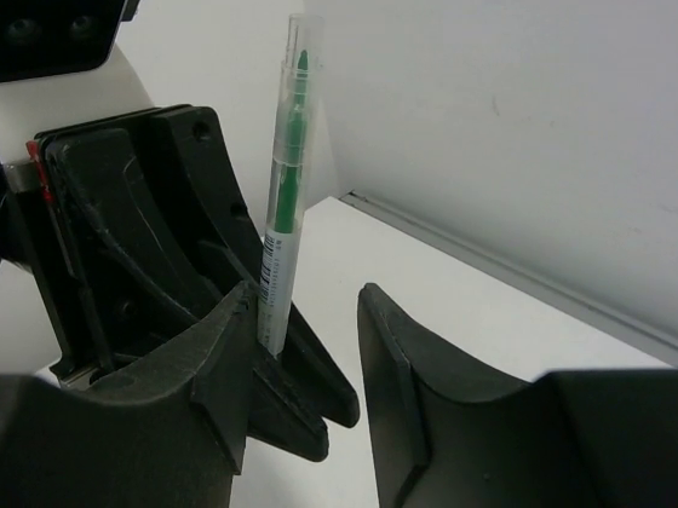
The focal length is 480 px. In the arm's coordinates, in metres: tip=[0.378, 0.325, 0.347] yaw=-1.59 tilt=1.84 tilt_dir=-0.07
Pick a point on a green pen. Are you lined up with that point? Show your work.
Green pen: at (292, 144)
Where the gripper would land if it went straight down: (317, 334)
Gap right in the image ≈ 0.007 m, ignoring height (the point only appears left of the landing spot because of the viewpoint)
Gap up in the image ≈ -0.007 m, ignoring height (the point only appears above the landing spot because of the viewpoint)
Image right, in the arm's axes = (cos(yaw), sin(yaw)) = (cos(-1.59), sin(-1.59)) = (-0.019, -1.000)
Image up, in the arm's axes = (-sin(yaw), cos(yaw)) = (1.000, -0.019)
Move = gap right × image right + gap up × image up = 0.007 × (-0.019, -1.000) + (-0.007) × (1.000, -0.019) = (-0.007, -0.007) m
Goal = tip + move = (0.378, 0.325) + (-0.007, -0.007) = (0.371, 0.318) m
Distance to move = √((-0.007)² + (-0.007)²) = 0.010 m
Lined up (within 0.02 m)? 0.010 < 0.02, so yes
